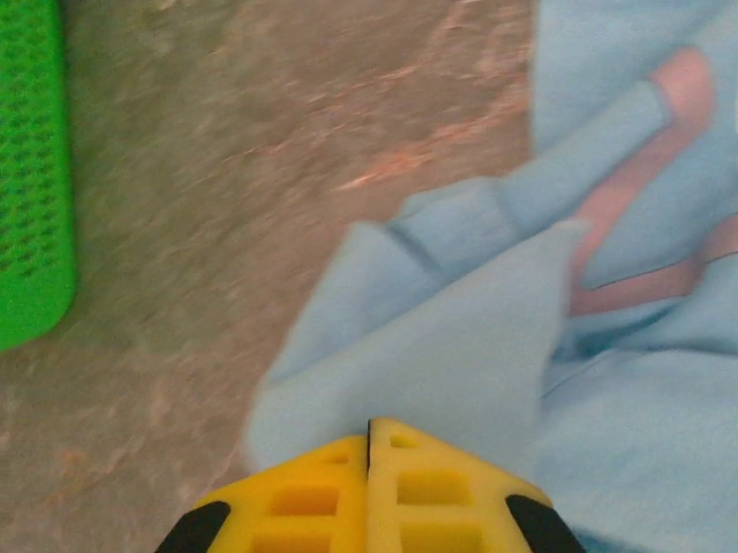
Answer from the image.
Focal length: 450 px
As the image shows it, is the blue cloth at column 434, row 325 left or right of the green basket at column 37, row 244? Right
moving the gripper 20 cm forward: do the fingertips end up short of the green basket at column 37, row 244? No
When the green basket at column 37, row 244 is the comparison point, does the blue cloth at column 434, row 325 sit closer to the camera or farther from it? Closer
